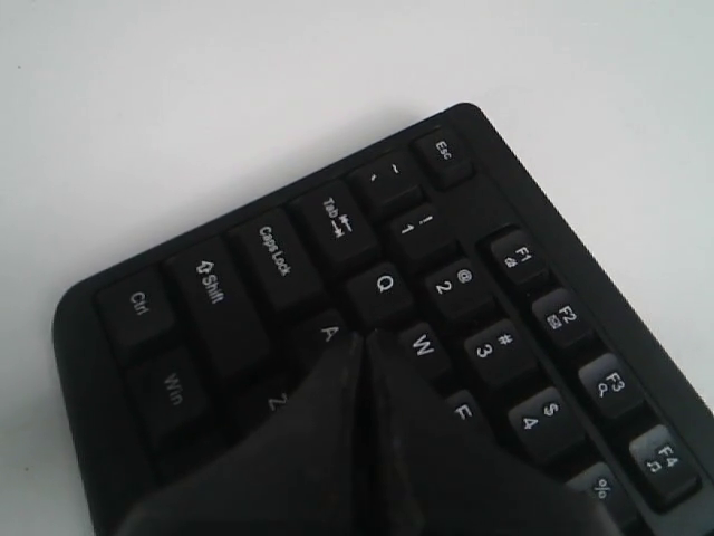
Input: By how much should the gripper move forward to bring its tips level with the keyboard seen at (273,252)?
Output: 38 millimetres
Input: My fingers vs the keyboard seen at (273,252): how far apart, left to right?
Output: left: 23 millimetres
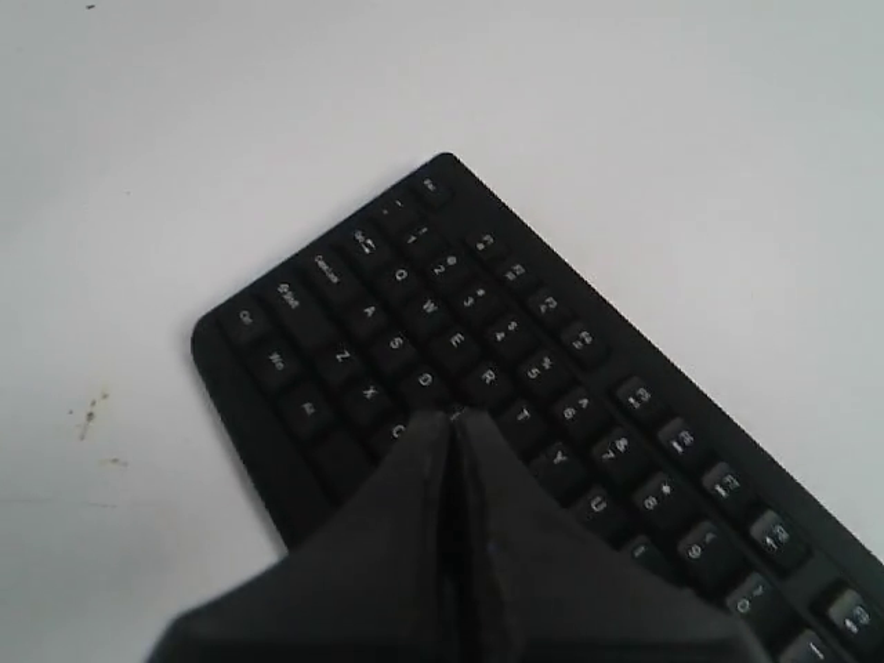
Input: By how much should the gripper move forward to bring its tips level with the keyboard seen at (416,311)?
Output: 144 millimetres
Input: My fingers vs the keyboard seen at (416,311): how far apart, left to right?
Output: left: 10 millimetres
